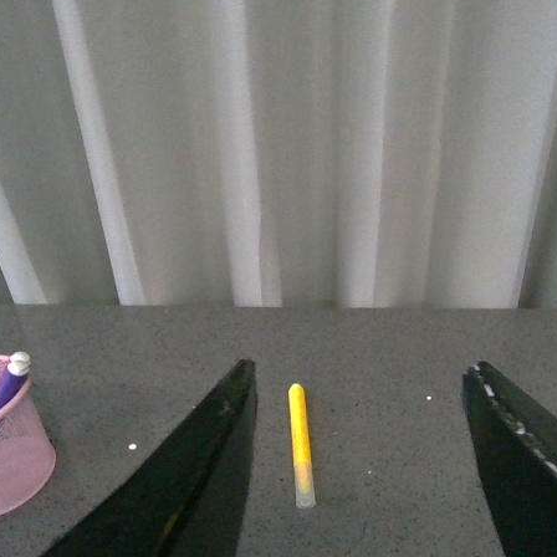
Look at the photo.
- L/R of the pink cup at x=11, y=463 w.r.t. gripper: Left
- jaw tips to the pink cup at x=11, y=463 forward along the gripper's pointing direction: 171 millimeters
